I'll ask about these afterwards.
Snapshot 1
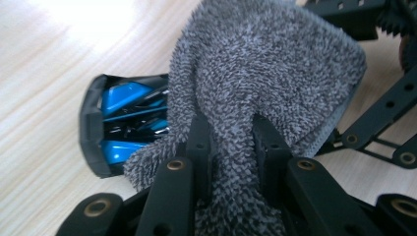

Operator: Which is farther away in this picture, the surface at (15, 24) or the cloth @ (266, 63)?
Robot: The surface at (15, 24), I'd say.
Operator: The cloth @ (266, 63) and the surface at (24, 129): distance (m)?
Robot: Around 0.186 metres, point to point.
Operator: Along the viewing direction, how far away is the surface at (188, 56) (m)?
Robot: It's 0.111 metres away.
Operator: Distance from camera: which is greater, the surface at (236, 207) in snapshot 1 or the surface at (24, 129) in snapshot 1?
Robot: The surface at (24, 129) in snapshot 1 is the more distant one.
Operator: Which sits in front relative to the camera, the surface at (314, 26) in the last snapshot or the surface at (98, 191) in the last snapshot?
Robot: Going with the surface at (314, 26) in the last snapshot.
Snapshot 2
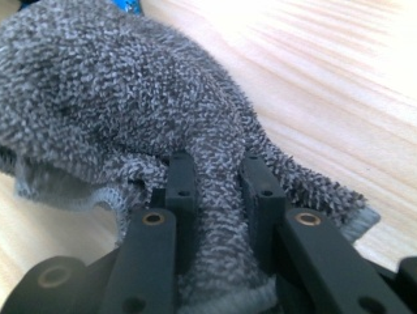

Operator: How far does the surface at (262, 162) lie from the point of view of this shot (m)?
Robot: The depth is 0.091 metres.
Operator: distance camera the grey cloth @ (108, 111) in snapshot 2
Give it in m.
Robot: The grey cloth @ (108, 111) in snapshot 2 sits about 0.089 metres away.
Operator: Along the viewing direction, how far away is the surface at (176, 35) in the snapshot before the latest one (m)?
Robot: About 0.192 metres from the camera.
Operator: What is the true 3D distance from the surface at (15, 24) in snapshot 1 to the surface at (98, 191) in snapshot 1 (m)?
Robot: Around 0.183 metres.
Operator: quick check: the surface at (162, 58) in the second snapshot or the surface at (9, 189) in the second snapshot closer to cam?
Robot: The surface at (162, 58) in the second snapshot, I think.
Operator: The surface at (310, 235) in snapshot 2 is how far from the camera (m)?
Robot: I'd say 0.063 metres.
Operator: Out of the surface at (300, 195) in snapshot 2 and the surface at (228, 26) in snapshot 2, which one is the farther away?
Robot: The surface at (228, 26) in snapshot 2 is the more distant one.
